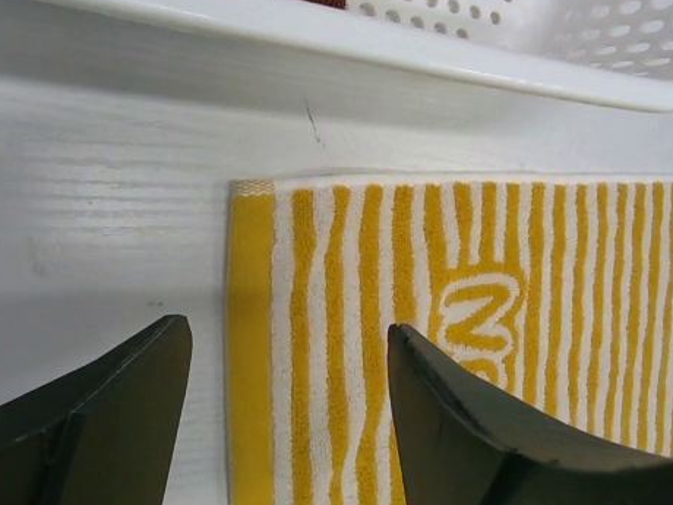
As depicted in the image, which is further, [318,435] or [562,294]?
[562,294]

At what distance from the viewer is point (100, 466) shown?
86mm

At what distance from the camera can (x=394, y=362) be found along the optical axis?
0.14m

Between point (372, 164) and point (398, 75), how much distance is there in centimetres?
3.7

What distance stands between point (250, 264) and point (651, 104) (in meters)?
0.14

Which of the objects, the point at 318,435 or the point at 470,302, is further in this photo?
the point at 470,302

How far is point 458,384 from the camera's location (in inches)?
3.96

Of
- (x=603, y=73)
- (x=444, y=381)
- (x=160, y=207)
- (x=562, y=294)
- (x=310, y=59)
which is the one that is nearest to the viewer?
(x=444, y=381)

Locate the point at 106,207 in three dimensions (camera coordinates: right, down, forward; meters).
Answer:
(-0.074, -0.015, 0.181)

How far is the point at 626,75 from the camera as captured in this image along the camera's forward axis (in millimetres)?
170

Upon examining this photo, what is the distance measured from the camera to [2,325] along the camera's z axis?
0.555ft

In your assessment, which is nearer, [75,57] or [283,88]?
[75,57]

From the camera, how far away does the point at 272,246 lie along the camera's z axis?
210 millimetres

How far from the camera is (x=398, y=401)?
0.13m

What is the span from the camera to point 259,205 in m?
0.21

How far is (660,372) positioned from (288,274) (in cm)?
24.9

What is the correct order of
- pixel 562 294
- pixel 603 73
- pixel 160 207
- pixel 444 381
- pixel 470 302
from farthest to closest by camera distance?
1. pixel 562 294
2. pixel 470 302
3. pixel 160 207
4. pixel 603 73
5. pixel 444 381

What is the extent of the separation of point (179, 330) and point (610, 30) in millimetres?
207

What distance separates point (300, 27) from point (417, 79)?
129 millimetres

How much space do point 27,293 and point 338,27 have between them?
124 millimetres

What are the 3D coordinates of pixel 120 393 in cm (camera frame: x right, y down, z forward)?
(-3.7, 2.4, 9.5)

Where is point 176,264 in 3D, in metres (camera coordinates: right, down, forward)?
(-0.055, 0.004, 0.195)

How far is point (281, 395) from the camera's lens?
21.8cm
